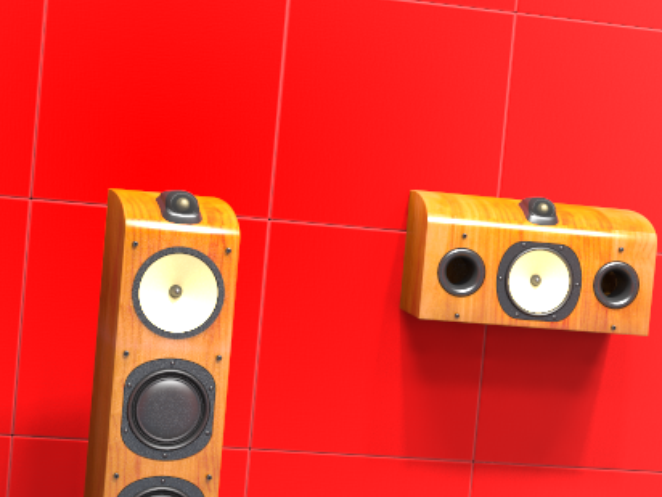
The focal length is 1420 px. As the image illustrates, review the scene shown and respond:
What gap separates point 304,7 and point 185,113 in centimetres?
34

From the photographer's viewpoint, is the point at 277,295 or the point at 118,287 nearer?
the point at 118,287

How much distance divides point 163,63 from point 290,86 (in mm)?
271

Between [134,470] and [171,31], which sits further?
[171,31]

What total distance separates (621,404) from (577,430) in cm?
12

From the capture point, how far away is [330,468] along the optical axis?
3127mm

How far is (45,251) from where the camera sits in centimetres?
303

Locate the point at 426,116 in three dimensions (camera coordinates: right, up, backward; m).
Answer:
(0.21, 0.29, -3.11)

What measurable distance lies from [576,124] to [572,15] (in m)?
0.24

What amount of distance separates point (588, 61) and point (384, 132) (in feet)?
1.60

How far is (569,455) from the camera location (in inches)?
126

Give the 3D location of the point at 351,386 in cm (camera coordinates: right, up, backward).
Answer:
(4, -30, -312)

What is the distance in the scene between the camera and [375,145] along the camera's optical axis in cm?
310

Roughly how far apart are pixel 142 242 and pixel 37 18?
2.43 ft

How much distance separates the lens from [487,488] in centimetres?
317

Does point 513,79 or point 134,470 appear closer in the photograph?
point 134,470

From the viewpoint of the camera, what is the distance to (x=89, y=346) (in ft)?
10.0

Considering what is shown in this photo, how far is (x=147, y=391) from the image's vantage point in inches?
98.8

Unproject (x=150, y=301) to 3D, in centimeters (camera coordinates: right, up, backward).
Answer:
(-31, -9, -251)

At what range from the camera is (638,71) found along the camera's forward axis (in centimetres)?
316

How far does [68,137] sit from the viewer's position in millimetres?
3018
